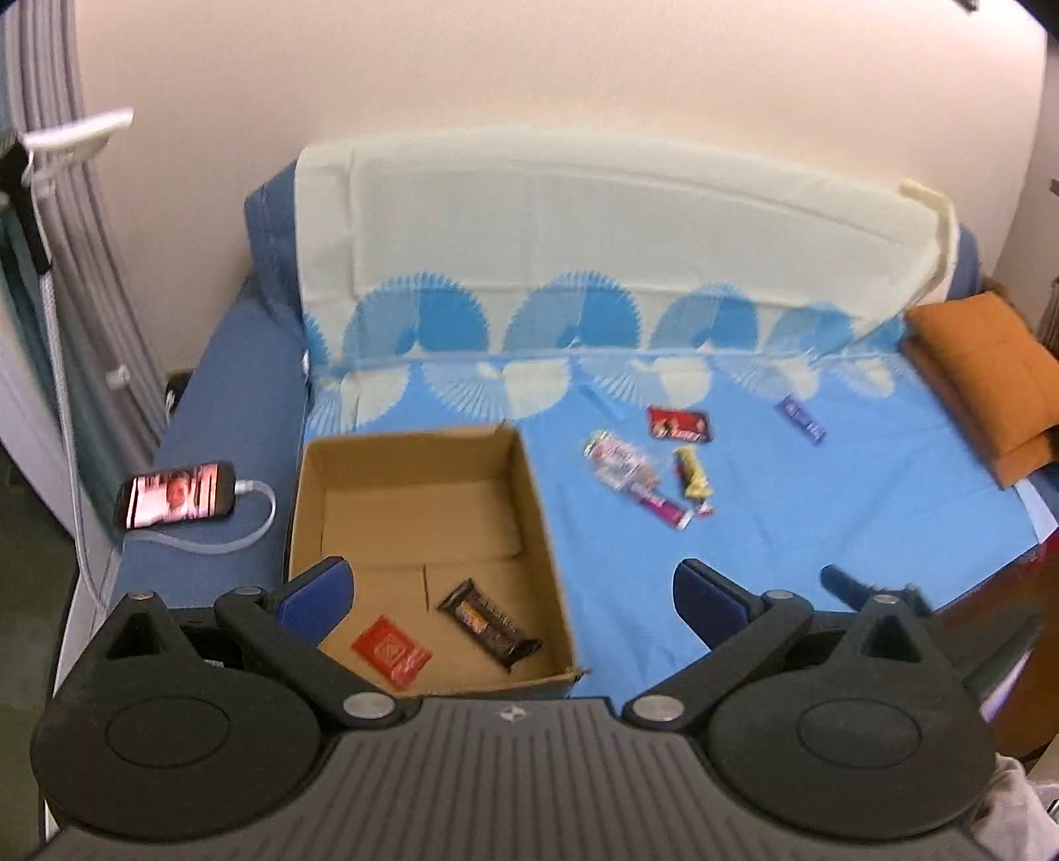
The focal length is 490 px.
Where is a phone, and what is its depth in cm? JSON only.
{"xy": [176, 494], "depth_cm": 46.6}
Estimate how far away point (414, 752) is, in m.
0.051
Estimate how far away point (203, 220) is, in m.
0.799
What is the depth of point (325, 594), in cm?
11.7
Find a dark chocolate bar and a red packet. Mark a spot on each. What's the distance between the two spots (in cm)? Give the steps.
Dark chocolate bar: pixel (490, 623), depth: about 53.5 cm
Red packet: pixel (391, 653), depth: about 50.6 cm
Gap in the image plane: about 11.5 cm
Depth gap = 53.5 - 50.6 = 2.9 cm
Total distance = sqrt(gap in the image plane^2 + depth gap^2) = sqrt(11.5^2 + 2.9^2) = 11.9 cm
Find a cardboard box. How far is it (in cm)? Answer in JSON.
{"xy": [424, 504], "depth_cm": 66.9}
